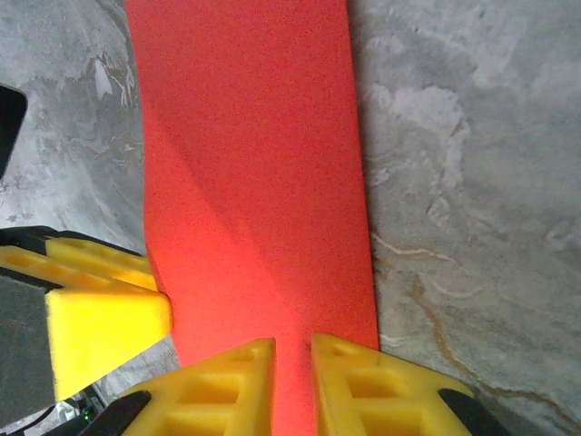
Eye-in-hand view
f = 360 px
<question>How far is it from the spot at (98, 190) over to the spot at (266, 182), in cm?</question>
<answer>About 16.7 cm apart.</answer>
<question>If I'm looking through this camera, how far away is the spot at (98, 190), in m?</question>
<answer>Maybe 0.216 m.</answer>
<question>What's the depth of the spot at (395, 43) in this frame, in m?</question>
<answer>Close to 0.061 m.</answer>
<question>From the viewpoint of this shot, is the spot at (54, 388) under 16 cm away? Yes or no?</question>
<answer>yes</answer>
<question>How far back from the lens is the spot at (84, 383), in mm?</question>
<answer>I'd say 113 mm.</answer>
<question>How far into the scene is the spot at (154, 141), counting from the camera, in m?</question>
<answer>0.130 m.</answer>
